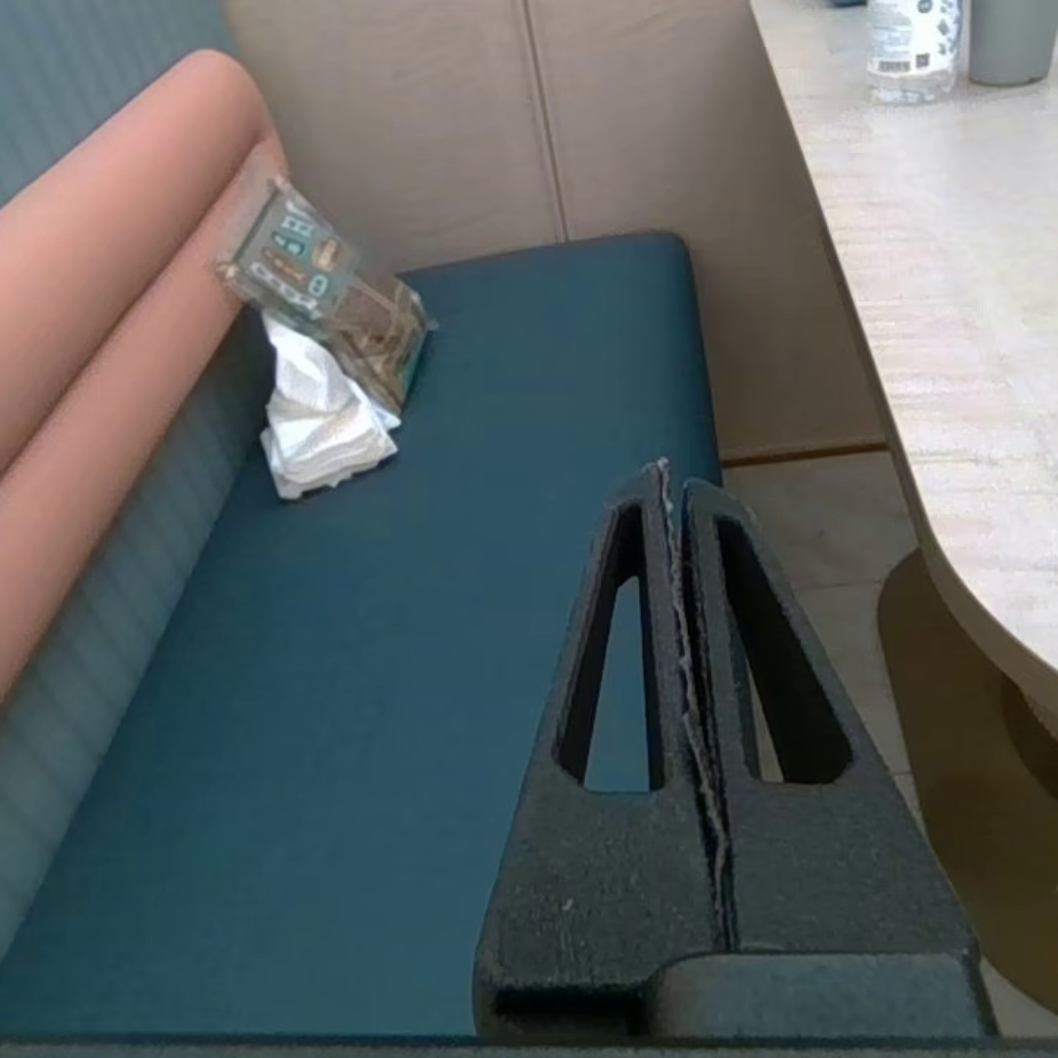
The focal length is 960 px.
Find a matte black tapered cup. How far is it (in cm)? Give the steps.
Pixel: (1005, 60)
Edge pixels: (970, 43), (1054, 43)
Apparent size = 1054 - 970 = 84 px
Actual size ~ 6.2 cm
Depth = focal length * actual size / apparent size = 960 * 6.2 / 84 = 70.9 cm
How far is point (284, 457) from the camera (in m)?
0.975
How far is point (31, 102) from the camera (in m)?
0.772
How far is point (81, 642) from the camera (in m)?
0.763
